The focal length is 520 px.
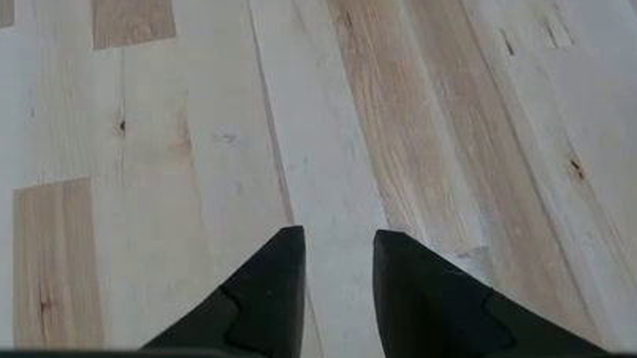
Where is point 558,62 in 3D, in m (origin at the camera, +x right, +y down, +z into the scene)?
(0.133, -0.065, 0.290)

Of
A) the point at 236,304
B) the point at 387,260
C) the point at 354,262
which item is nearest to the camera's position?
the point at 236,304

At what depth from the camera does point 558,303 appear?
0.244 meters

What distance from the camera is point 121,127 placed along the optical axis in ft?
0.859

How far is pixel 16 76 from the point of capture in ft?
0.880

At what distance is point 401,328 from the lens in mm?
87

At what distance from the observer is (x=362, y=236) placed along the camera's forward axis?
24.9 centimetres

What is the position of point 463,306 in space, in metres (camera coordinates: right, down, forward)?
(0.020, 0.017, 0.072)

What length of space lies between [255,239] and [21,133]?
0.135 m

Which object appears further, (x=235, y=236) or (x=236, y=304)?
(x=235, y=236)

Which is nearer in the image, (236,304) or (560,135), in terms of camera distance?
(236,304)

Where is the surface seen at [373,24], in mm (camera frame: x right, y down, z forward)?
(31, -88, 292)

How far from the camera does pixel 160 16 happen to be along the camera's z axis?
0.939ft

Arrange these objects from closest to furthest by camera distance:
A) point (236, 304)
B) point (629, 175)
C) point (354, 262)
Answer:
1. point (236, 304)
2. point (354, 262)
3. point (629, 175)

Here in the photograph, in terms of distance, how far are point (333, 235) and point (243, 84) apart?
9.5 cm

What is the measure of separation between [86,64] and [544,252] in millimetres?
255

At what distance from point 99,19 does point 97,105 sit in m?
0.056

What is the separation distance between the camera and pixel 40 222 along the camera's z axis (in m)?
0.242

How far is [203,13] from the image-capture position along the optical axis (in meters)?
0.289

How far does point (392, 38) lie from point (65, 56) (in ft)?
0.597

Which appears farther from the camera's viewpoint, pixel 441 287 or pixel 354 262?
pixel 354 262

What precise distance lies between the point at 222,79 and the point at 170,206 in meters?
0.075

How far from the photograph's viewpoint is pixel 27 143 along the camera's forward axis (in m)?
0.255
